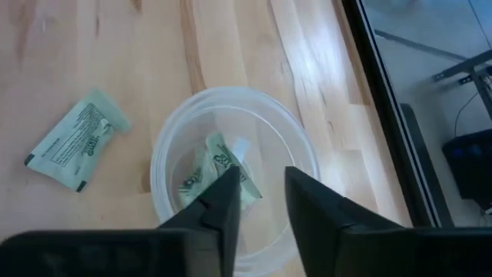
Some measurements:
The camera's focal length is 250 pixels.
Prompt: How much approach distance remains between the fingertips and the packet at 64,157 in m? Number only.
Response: 0.033

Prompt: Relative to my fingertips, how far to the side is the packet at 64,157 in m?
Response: left by 0.114

